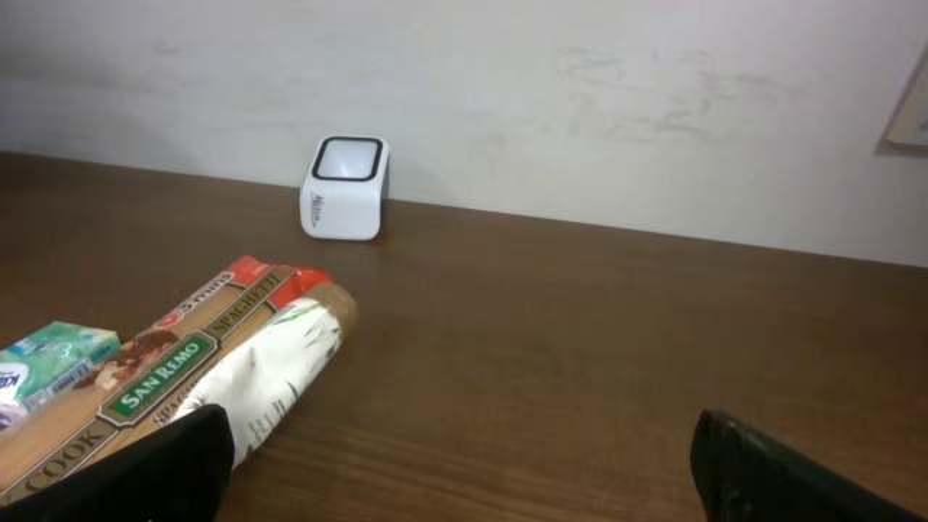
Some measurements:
For the fingers to line up with the green packet, the hand should shift 9.4 inches to the left.
The forward offset of the green packet from the gripper's fingertips along the gripper's pointing direction is 6.0 inches.
